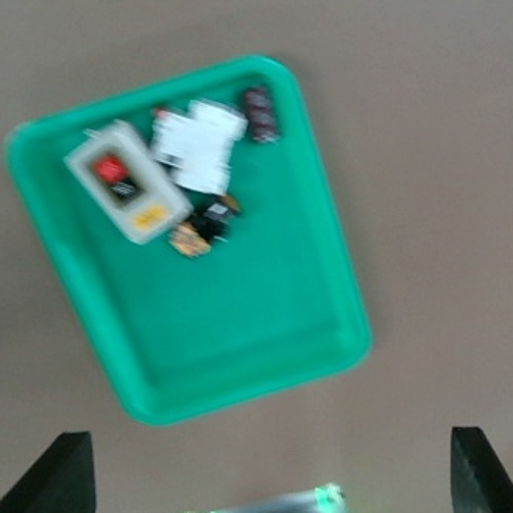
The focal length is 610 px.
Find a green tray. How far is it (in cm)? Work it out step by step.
Location: (244, 321)
Opposite edges: (141, 87), (237, 402)
Span in pixels = √((237 − 141)² + (402 − 87)²) = 329 px
True span ≈ 33.1 cm
Distance = focal length × true span ÷ span in pixels = 610 × 33.1 ÷ 329 = 61.4 cm
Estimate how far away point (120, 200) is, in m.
0.527
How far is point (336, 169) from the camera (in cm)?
59.2
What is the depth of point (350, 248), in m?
0.620
